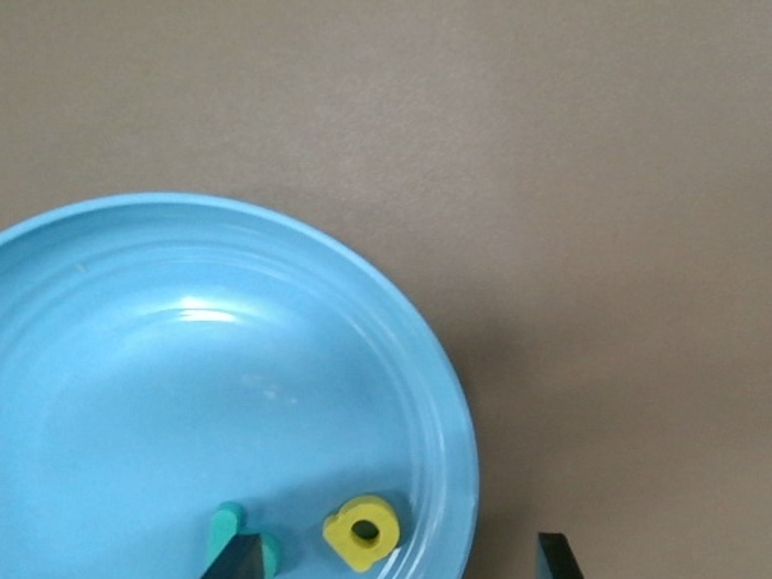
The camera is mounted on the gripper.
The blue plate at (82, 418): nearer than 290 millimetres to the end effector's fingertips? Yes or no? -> yes
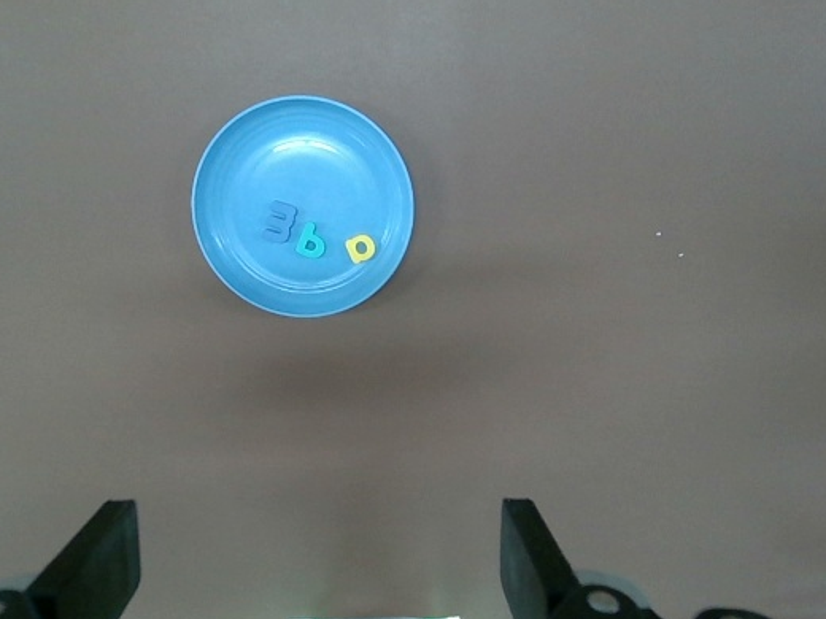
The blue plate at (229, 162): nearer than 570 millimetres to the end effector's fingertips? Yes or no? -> yes
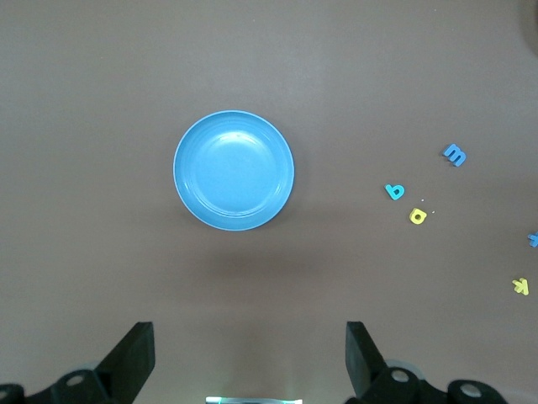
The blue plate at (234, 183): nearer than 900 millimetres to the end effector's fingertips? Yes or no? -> yes
